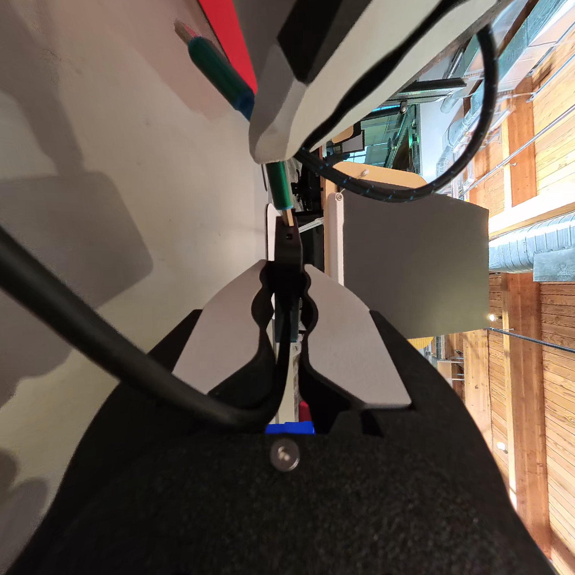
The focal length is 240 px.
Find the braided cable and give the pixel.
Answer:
[389,193]

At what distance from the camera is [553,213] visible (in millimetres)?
2499

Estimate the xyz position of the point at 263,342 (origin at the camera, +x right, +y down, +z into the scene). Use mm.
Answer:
(-8, 18, 79)

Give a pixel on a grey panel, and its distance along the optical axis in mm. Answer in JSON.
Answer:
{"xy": [410, 264], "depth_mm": 460}

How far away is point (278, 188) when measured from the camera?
126 mm

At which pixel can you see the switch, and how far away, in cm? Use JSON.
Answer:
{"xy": [287, 246], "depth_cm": 11.5}

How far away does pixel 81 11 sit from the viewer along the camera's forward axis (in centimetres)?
13.2

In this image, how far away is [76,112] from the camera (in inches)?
5.04

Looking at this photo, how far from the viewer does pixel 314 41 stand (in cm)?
6.0

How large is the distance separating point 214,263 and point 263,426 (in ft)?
0.72

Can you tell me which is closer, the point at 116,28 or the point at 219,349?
the point at 219,349

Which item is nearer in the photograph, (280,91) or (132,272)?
(280,91)

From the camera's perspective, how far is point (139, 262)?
166 millimetres

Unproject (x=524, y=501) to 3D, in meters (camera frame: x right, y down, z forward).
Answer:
(3.268, 2.958, 3.330)

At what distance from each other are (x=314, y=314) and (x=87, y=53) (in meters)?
0.19

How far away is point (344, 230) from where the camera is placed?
40.8 cm

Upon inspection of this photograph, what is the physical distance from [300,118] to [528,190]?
484.2cm

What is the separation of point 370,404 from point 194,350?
54mm

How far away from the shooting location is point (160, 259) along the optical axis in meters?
0.18

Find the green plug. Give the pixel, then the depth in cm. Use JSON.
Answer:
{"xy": [280, 186], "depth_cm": 12.5}

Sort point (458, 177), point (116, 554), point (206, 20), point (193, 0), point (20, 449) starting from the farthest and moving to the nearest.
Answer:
1. point (458, 177)
2. point (206, 20)
3. point (193, 0)
4. point (20, 449)
5. point (116, 554)
